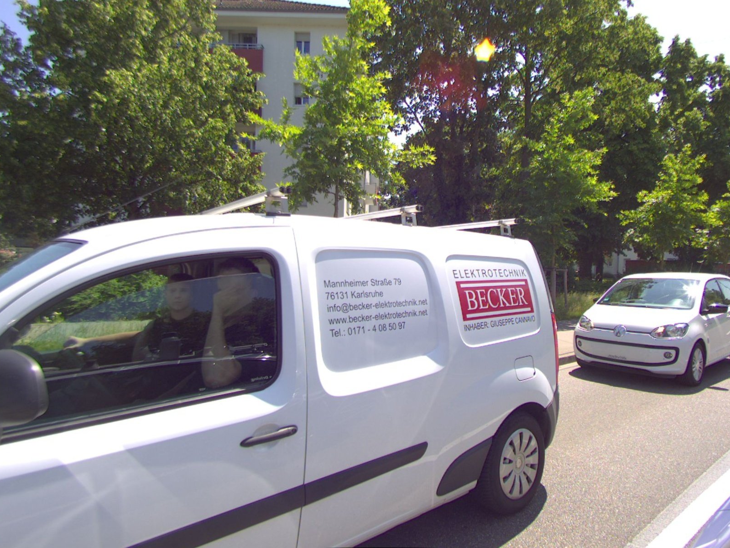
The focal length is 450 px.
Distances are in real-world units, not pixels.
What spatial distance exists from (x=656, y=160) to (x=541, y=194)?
15.0 metres

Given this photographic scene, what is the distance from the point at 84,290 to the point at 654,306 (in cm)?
696

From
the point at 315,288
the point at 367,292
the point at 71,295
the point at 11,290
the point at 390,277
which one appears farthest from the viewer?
the point at 390,277

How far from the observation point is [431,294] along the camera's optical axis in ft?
8.15

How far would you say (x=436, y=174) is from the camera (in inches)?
634

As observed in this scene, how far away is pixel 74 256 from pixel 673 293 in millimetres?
9399

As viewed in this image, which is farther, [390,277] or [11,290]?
[390,277]

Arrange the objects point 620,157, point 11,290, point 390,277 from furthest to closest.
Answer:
point 620,157, point 390,277, point 11,290

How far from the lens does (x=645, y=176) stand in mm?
22841

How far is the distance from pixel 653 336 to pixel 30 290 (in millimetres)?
6564

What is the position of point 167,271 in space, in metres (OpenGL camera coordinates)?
(-0.76, 0.01, -1.78)

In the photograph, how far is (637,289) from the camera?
7.83m

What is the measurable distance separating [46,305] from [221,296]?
555mm

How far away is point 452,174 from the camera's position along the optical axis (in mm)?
16189

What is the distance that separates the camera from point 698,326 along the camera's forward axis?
19.0 ft

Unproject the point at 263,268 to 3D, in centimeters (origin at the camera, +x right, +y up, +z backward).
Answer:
(-46, 2, -209)

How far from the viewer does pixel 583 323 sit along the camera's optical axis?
6772mm

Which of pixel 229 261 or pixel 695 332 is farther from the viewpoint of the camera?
pixel 695 332

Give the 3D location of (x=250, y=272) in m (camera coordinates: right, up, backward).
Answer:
(-0.53, 0.01, -2.14)

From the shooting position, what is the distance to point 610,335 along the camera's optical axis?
20.6 feet

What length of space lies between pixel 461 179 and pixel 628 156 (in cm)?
1277

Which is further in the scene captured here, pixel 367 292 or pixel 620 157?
pixel 620 157

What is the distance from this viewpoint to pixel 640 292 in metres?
7.81
